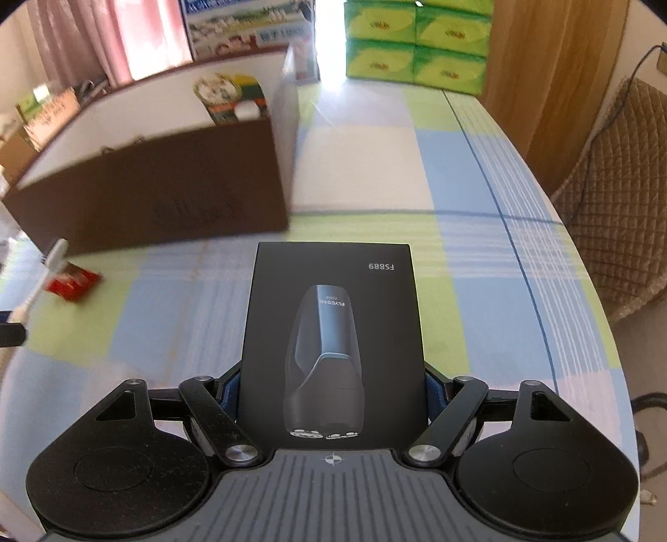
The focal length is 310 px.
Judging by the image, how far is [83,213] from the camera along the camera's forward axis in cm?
23.0

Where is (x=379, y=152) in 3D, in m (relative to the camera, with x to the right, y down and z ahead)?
(0.056, -0.162, 0.347)

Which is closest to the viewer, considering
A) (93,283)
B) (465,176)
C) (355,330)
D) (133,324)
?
(355,330)

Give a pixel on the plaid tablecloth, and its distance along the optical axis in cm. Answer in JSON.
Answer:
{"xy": [479, 200], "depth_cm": 30.0}

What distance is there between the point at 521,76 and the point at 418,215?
23.21 inches

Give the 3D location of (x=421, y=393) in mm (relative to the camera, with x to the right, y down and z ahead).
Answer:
(33, 39, 109)

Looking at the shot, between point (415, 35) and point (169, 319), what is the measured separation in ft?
1.854

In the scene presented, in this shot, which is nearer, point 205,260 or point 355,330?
point 355,330

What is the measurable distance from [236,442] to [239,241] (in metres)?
0.242

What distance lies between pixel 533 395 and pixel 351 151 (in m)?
0.341

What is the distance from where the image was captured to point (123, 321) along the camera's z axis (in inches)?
9.25

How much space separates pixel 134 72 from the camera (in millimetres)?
1030

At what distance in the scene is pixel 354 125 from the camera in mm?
386

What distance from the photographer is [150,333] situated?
22.8 centimetres

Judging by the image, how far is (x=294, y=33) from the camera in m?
0.396

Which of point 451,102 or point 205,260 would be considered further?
point 451,102

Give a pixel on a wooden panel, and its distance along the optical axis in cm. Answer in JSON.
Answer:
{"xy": [559, 75], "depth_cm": 46.5}

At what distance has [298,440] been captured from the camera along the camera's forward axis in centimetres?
10.1

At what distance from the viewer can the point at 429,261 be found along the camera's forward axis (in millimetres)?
258
